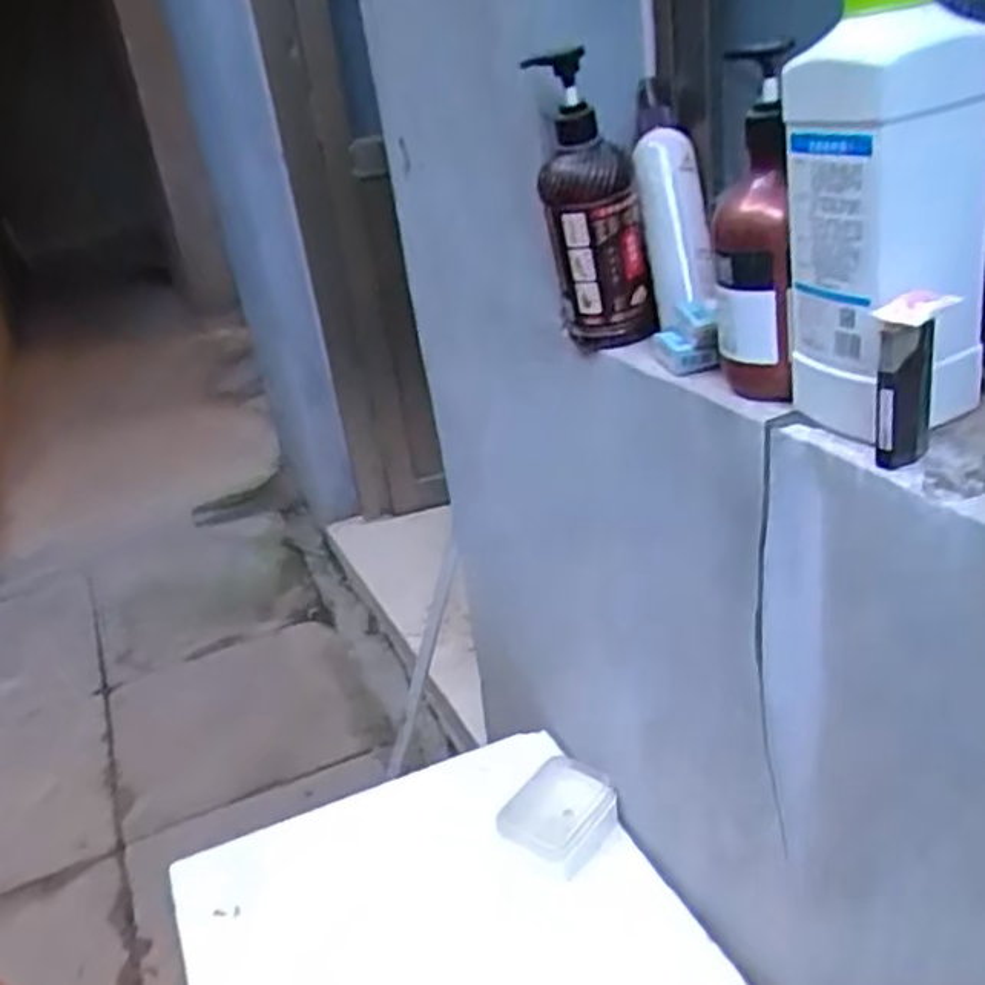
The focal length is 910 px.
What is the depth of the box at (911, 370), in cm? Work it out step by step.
Edges: (920, 292), (881, 467)
Physical size: about 9.4 cm
Apparent size = sqrt((920 - 881)^2 + (467 - 292)^2) = 179 px
Distance from the camera = focal length * physical size / apparent size = 910 * 9.4 / 179 = 47.8 cm
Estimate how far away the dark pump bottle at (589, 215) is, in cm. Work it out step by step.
Edges: (558, 51), (619, 347)
Physical size: about 22.9 cm
Apparent size = sqrt((619 - 558)^2 + (347 - 51)^2) = 302 px
Distance from the camera = focal length * physical size / apparent size = 910 * 22.9 / 302 = 69.0 cm
